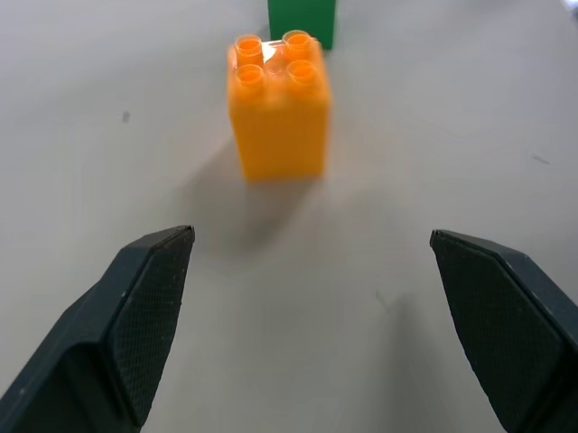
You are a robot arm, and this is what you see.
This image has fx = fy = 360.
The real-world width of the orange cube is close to 3.4cm.
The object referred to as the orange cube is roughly 5.1cm long.
